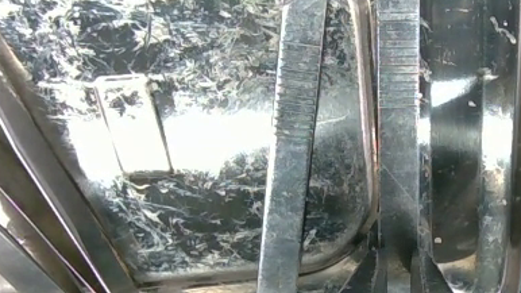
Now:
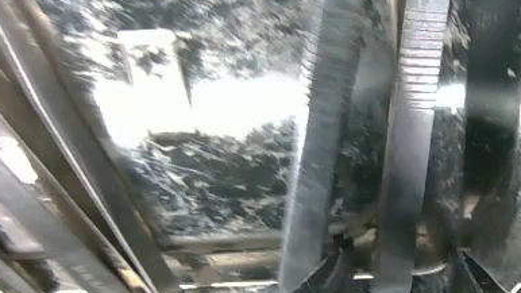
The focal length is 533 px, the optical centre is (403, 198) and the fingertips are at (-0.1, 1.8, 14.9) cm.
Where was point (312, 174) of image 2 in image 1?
[283, 202]
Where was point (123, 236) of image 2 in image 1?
[100, 275]
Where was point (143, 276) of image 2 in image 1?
out of view
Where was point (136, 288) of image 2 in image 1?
out of view
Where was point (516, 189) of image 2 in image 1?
[483, 214]
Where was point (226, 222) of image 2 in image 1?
[201, 256]
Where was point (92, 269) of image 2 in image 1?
out of view
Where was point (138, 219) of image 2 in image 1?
[114, 257]
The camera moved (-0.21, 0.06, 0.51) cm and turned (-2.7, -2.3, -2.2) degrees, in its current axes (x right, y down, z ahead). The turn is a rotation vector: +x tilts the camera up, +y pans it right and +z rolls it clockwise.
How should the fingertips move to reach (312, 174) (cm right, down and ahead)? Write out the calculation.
In image 1: (283, 202)
Lens distortion: small
With the camera's turn undone = (283, 202) rotated by (2.7, 2.3, 2.2) degrees = (306, 173)
Shift in x = 306 − 312 = -6 px, too small to triangulate
Depth by eye ≈ 13.4 cm
Right of the camera = (x − centre x) × depth / focal length = (312 − 403) × 13.4 / 533 = -2.3 cm
Down from the camera = (y − centre y) × depth / focal length = (174 − 198) × 13.4 / 533 = -0.6 cm
Offset = (right, down, depth) − fingertips = (-2.3, -0.6, 13.4) − (-0.1, 1.8, 14.9) = (-2.2, -2.4, -1.5) cm
Would the fingertips close on that exact spot? no
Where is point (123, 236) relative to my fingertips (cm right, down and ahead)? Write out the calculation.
In image 1: (100, 275)
Lens distortion: small
With the camera's turn undone = (100, 275) rotated by (2.7, 2.3, 2.2) degrees = (127, 237)
Shift in x = 127 − 123 = 4 px, too small to triangulate
Depth by eye ≈ 13.1 cm
Right of the camera = (x − centre x) × depth / focal length = (123 − 403) × 13.1 / 533 = -6.9 cm
Down from the camera = (y − centre y) × depth / focal length = (236 − 198) × 13.1 / 533 = 0.9 cm
Offset = (right, down, depth) − fingertips = (-6.9, 0.9, 13.1) − (-0.1, 1.8, 14.9) = (-6.8, -0.9, -1.8) cm
Would the fingertips close on that exact spot? no
